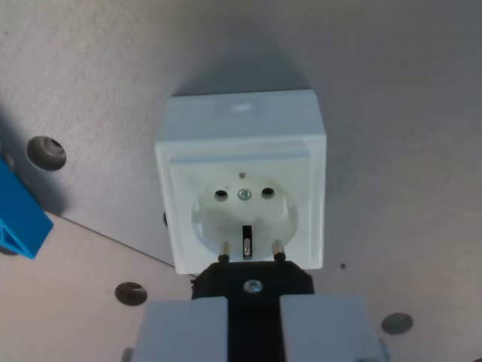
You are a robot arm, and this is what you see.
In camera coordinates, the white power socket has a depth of 15.7 centimeters.
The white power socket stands 5.0 centimeters high.
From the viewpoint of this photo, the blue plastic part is 20.7 centimeters away.
